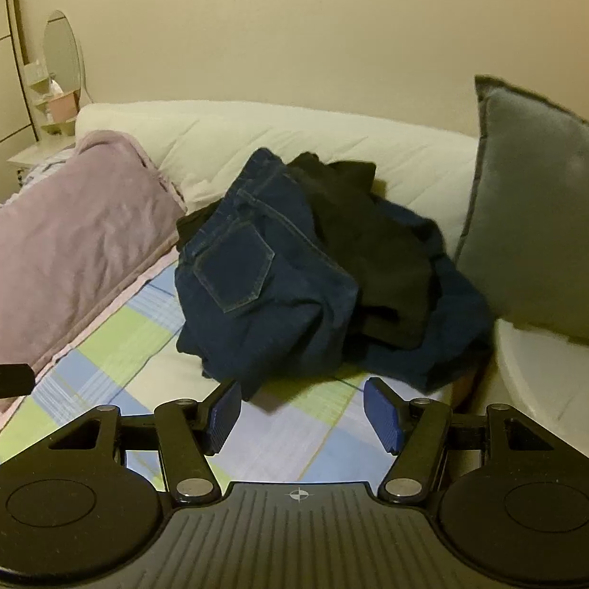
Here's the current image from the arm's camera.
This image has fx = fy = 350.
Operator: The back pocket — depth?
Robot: roughly 0.523 m
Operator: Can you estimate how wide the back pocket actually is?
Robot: roughly 0.118 m
